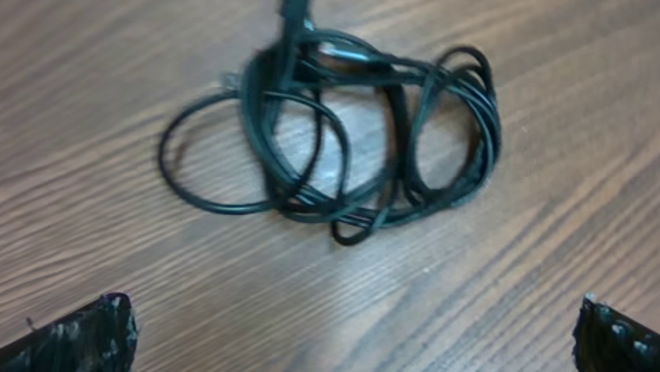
Q1. Camera-to-pixel [454, 201] range?
A: 0.143 m
B: 0.268 m
A1. B

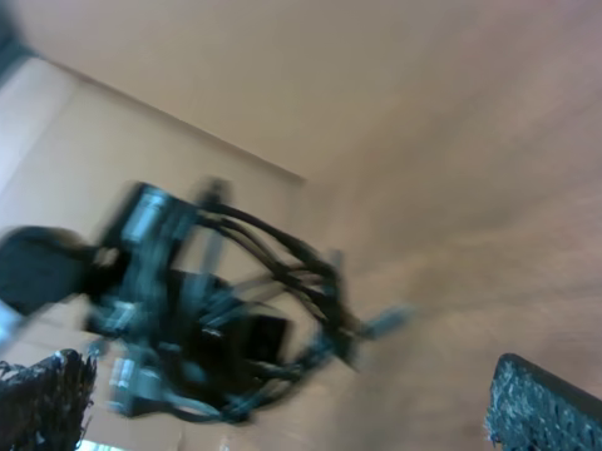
Q2. Camera-to-pixel [400, 127] range?
A: 0.993 m
B: 1.446 m
C: 0.682 m
D: 2.106 m
A2. C

